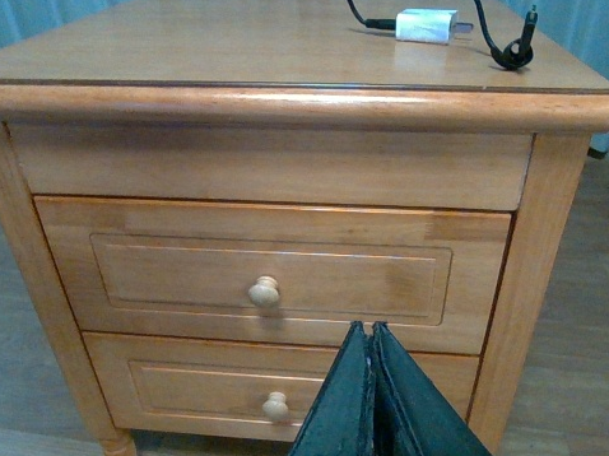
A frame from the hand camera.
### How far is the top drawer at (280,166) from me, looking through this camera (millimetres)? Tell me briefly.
The distance between the lens and the top drawer at (280,166) is 367 millimetres.

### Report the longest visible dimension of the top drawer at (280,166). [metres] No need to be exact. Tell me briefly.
The longest measurement of the top drawer at (280,166) is around 0.37 metres.

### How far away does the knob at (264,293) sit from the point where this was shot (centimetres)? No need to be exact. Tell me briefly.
From the viewpoint of this photo, the knob at (264,293) is 41 centimetres away.

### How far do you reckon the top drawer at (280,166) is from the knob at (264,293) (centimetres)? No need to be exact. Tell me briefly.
The 3D distance between the top drawer at (280,166) and the knob at (264,293) comes to 11 centimetres.

